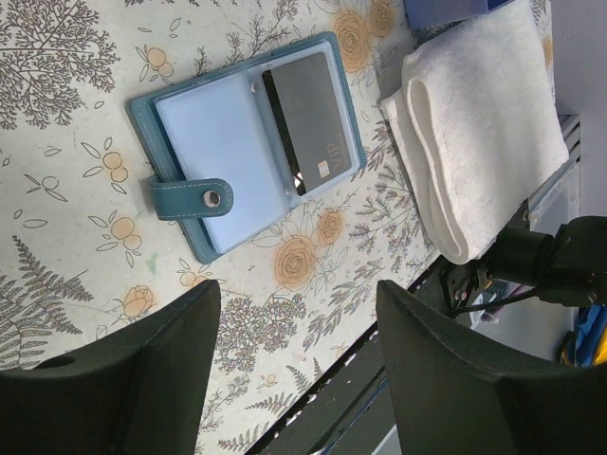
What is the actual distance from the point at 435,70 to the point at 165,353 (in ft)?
1.01

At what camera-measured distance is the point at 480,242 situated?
392 millimetres

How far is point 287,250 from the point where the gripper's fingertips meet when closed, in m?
0.15

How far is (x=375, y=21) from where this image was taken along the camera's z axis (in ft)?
1.06

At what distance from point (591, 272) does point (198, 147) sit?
0.37m

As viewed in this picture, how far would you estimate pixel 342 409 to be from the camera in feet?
1.22

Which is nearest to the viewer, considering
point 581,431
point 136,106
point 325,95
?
point 581,431

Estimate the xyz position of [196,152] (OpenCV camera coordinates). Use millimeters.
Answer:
(-62, -43, 236)

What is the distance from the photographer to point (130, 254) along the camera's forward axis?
22.9cm

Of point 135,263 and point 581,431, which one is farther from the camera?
point 135,263

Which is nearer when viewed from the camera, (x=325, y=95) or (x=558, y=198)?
(x=325, y=95)

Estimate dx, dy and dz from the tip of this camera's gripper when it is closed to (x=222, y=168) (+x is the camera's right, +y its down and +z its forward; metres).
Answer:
(-0.048, -0.056, 0.099)

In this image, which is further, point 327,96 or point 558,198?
point 558,198

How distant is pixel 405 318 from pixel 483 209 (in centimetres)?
31.7

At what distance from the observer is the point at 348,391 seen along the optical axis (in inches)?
14.66

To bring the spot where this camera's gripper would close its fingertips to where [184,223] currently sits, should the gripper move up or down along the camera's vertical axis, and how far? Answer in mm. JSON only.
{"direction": "up", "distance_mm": 23}

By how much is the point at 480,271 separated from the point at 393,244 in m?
0.15

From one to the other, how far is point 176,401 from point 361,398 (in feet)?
1.07

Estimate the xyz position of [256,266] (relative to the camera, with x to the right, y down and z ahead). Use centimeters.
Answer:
(-3.3, 2.8, 28.6)

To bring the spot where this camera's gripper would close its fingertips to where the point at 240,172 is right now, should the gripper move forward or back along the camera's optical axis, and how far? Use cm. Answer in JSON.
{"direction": "forward", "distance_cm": 10.7}

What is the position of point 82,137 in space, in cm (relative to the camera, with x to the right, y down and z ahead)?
(-11.1, -4.5, 20.5)

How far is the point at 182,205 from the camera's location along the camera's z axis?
0.729ft

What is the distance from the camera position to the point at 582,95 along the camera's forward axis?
621mm

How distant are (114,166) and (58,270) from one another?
2.38 inches

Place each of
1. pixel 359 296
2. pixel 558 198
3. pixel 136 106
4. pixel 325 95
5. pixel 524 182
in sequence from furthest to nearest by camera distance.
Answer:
pixel 558 198, pixel 524 182, pixel 359 296, pixel 325 95, pixel 136 106

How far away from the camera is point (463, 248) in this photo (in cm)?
38.5

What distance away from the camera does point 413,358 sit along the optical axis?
10.0cm
